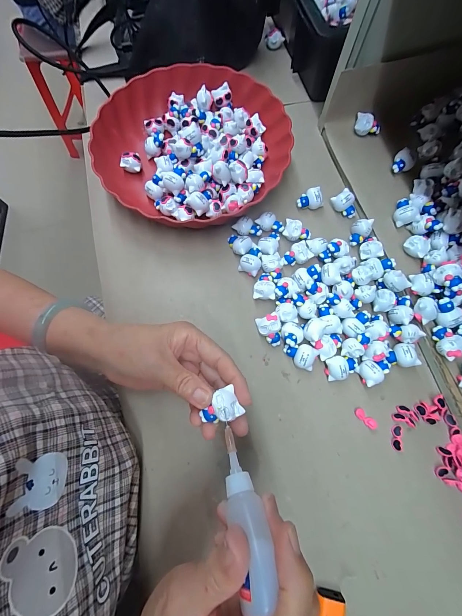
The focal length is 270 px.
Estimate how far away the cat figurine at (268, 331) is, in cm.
30.0
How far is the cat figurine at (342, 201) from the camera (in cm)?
34.5
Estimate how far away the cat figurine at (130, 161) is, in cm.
35.8
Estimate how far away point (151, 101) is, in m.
0.328
